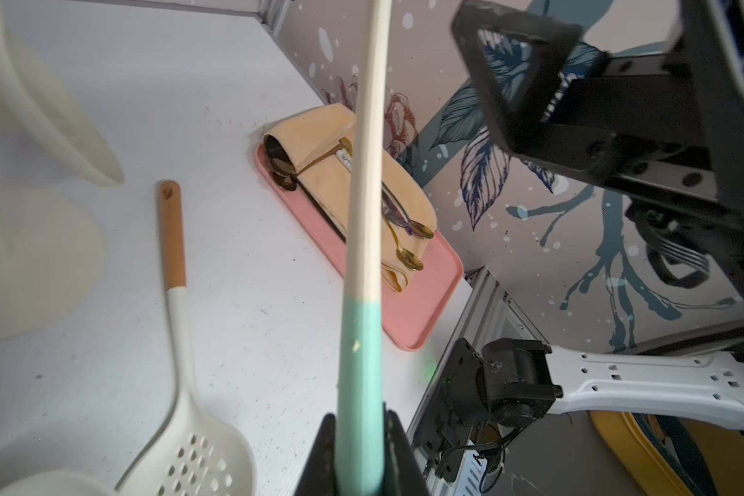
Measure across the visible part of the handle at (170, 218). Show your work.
Actual span ≈ 11.8 cm
Opposite edges: (168, 180), (175, 286)
Span in the image = sqrt((175 - 168)^2 + (286 - 180)^2) = 106 px
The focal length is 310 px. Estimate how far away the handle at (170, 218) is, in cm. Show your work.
Distance from the camera = focal length * actual span / span in the image = 310 * 11.8 / 106 = 34.5 cm
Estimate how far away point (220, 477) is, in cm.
26.1
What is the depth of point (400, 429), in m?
0.08
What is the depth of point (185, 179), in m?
0.40
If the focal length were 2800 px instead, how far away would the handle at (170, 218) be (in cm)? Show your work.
Distance from the camera = focal length * actual span / span in the image = 2800 * 11.8 / 106 = 311.7 cm
